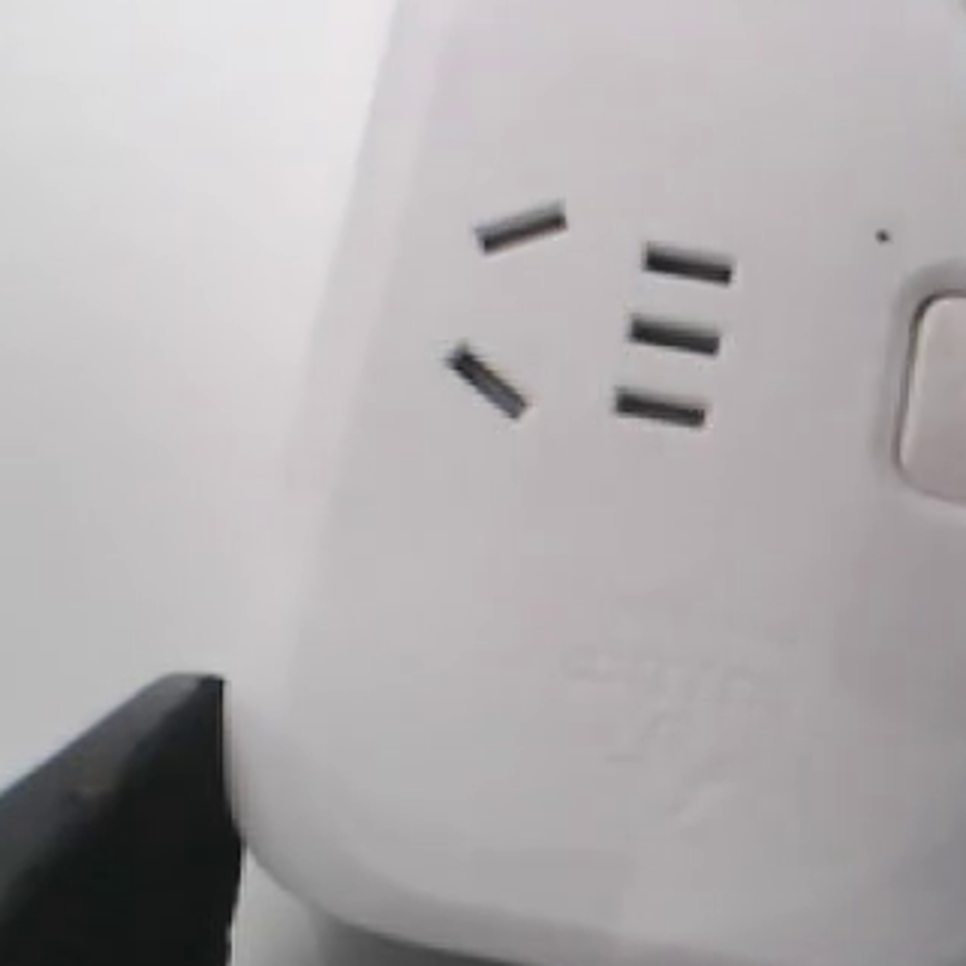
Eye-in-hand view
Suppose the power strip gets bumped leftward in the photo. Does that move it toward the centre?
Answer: Yes.
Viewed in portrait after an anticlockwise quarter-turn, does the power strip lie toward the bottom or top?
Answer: Top.
